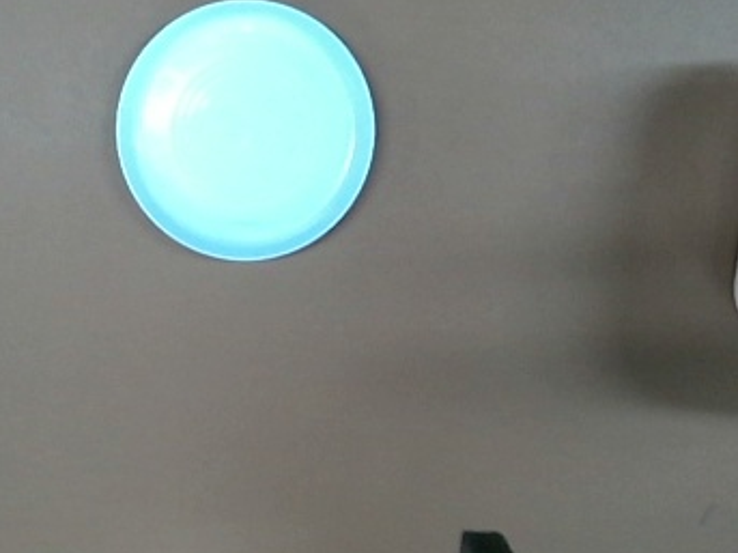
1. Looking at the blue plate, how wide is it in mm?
184 millimeters
